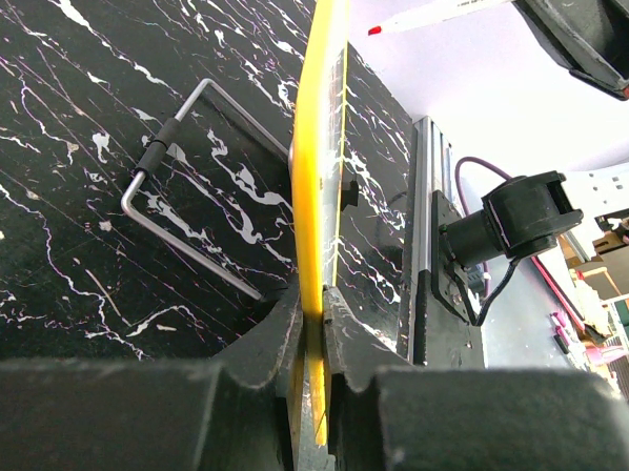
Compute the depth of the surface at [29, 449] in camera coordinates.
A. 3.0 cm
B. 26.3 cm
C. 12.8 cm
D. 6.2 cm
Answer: A
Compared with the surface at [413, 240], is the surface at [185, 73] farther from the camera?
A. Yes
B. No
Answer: B
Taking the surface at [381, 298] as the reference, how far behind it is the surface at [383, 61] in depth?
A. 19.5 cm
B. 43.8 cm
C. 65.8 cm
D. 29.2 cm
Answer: D
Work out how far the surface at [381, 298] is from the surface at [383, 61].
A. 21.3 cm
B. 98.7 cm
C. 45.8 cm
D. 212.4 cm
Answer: C
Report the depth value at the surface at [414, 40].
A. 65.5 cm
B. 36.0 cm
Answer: A
